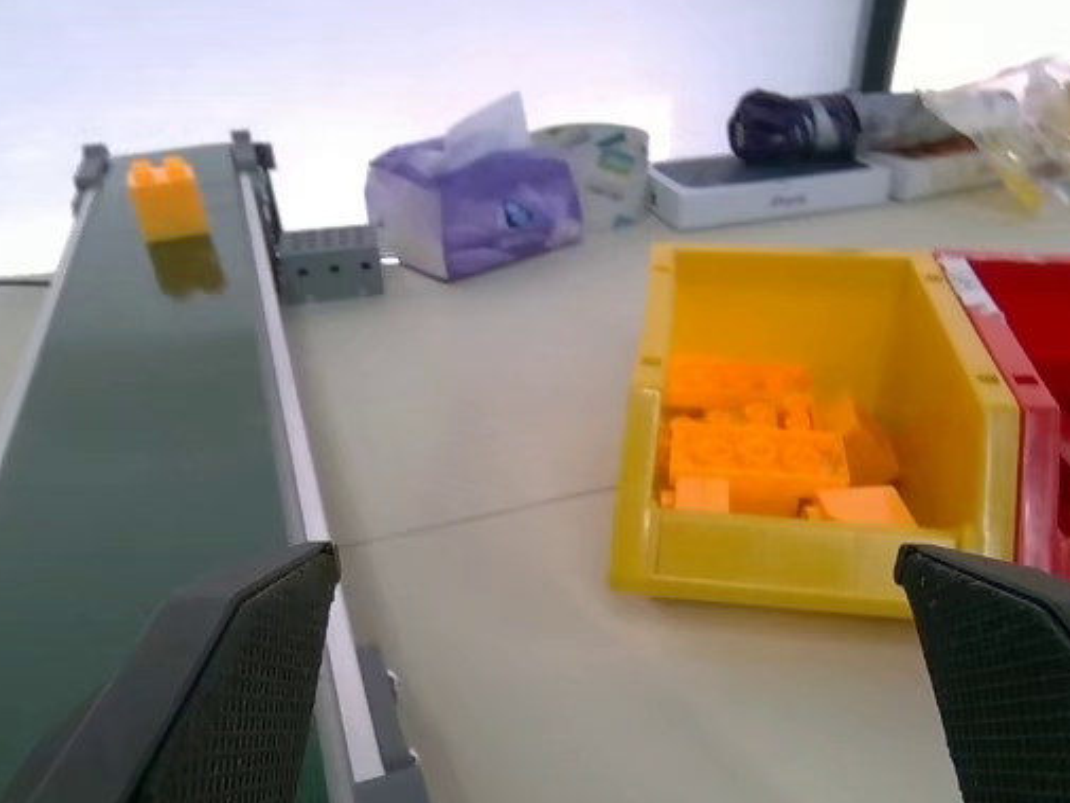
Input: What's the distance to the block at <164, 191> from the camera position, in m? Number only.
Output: 0.421
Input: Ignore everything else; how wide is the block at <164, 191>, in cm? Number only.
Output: 3.3
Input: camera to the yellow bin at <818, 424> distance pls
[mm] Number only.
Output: 338
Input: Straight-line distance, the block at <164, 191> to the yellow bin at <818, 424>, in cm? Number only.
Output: 33.9
